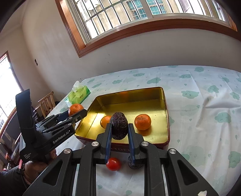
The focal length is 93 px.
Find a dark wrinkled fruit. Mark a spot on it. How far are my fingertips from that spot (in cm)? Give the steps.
Where the fingertips would meet: at (121, 128), depth ≈ 12.9 cm
Dark wrinkled fruit: at (119, 127), depth ≈ 11.3 cm
Ahead = object depth - fingertip depth = 11.3 - 12.9 = -1.6 cm
Right of the fingertips ≈ -0.2 cm
Down from the fingertips ≈ -0.5 cm
Total distance = sqrt(ahead^2 + right^2 + down^2) = sqrt((-1.6)^2 + (-0.2)^2 + (-0.5)^2) = 1.7 cm
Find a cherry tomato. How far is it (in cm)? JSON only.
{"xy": [113, 163], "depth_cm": 15.7}
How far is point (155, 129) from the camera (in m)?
0.21
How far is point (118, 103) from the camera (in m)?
0.34
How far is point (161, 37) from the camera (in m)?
0.43
